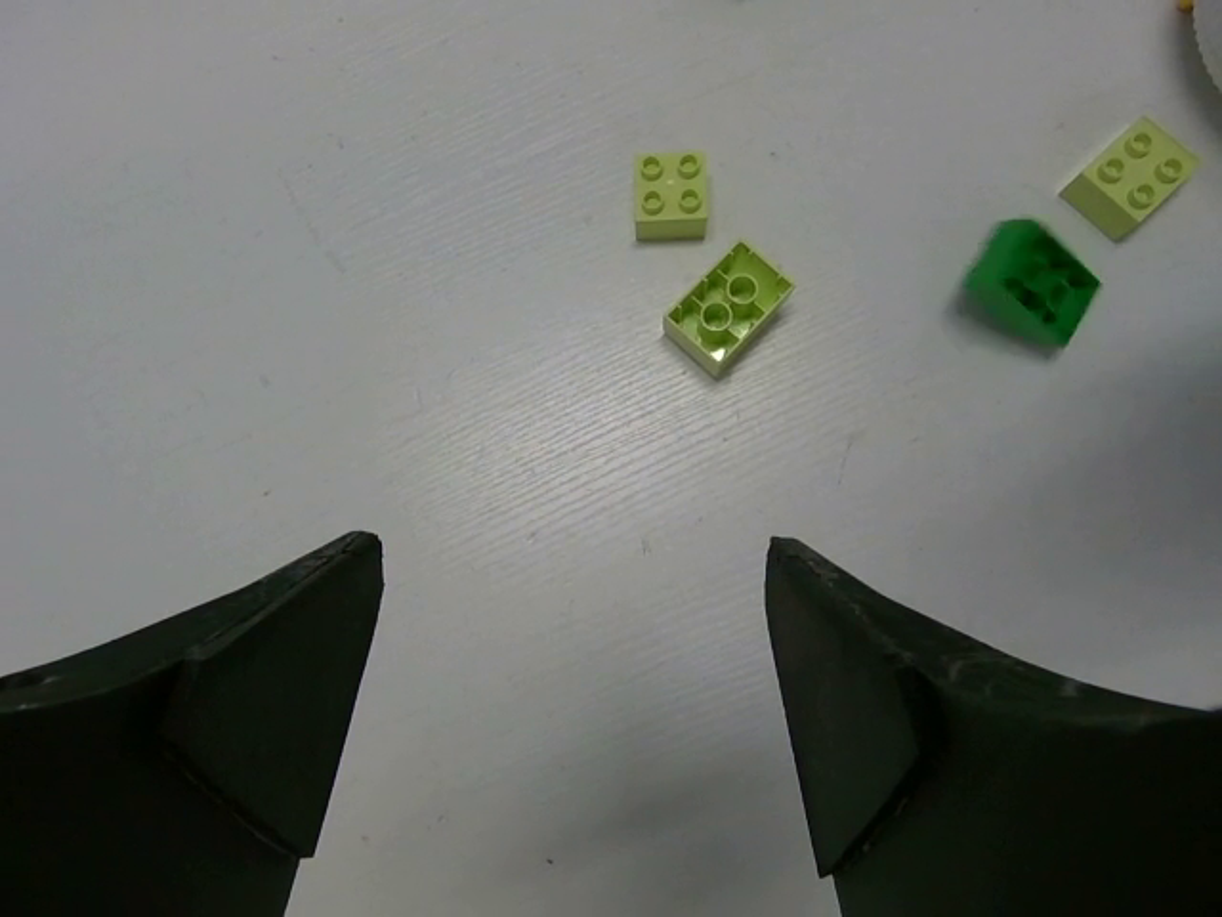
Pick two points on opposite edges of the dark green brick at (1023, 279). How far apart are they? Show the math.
True span ≈ 4.6 cm
Edges: (982, 252), (1082, 318)
Span in the image = √((1082 − 982)² + (318 − 252)²) = 120 px
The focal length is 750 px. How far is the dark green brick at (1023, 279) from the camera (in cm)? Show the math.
Depth = focal length × true span / span in the image = 750 × 4.6 / 120 = 28.7 cm
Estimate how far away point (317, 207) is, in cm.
35.7
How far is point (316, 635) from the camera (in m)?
0.117
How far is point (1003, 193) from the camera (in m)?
0.332
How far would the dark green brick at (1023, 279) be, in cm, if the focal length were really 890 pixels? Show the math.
Depth = focal length × true span / span in the image = 890 × 4.6 / 120 = 34.1 cm
